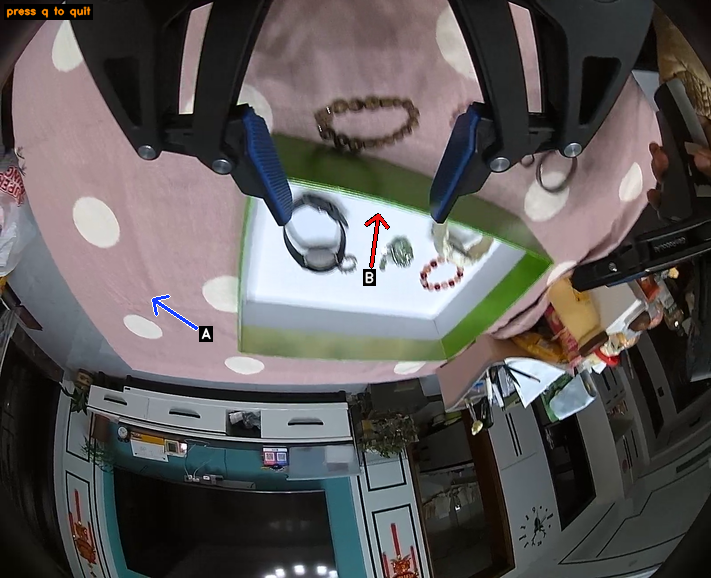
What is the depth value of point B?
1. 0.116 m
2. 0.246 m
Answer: 2
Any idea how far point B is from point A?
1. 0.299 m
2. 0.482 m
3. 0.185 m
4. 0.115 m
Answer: 1
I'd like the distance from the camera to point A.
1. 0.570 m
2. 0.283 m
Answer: 2
